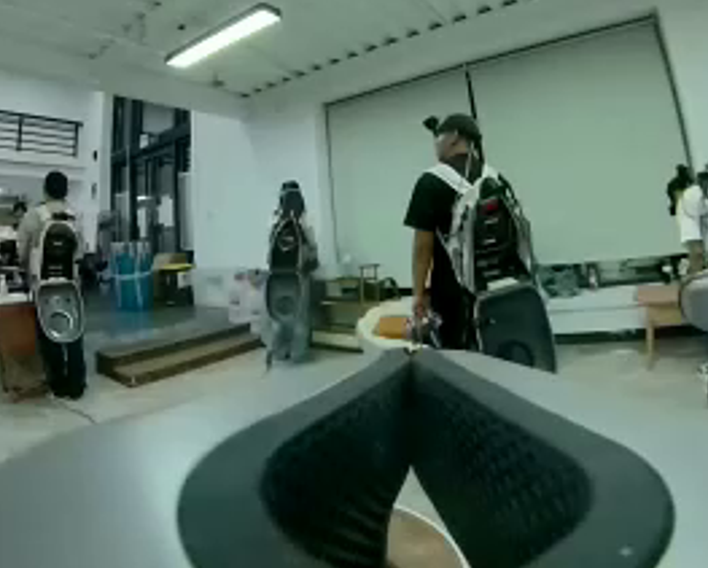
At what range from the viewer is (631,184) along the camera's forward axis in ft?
9.341

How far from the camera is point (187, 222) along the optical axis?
5.774 m

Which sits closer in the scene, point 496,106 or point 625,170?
point 625,170

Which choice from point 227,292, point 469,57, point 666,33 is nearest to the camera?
point 666,33

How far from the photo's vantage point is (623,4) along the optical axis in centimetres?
229.2

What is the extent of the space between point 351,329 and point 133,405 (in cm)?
205.9

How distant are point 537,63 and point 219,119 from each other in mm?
4203

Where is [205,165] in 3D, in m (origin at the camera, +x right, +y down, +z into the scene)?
(-2.144, -1.593, 5.488)

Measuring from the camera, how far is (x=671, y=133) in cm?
253.9

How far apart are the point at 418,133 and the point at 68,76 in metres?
3.558

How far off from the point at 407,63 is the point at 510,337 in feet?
9.822

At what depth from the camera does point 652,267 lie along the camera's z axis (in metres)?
3.057

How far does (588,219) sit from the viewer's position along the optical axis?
3.126 meters

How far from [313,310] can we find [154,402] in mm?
1839

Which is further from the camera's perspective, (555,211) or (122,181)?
(122,181)

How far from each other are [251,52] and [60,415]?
355.0 centimetres

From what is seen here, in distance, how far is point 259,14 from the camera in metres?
2.241

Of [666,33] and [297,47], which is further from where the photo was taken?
[297,47]

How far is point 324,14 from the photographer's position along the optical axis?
9.554 feet

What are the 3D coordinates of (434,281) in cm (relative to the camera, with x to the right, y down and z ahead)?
(37.7, -0.5, 191.6)

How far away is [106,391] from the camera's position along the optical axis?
3265 mm

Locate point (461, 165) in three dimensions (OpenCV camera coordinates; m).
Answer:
(0.499, -0.536, 1.772)

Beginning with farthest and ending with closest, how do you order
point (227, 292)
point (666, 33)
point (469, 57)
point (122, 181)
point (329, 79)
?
point (122, 181)
point (227, 292)
point (329, 79)
point (469, 57)
point (666, 33)
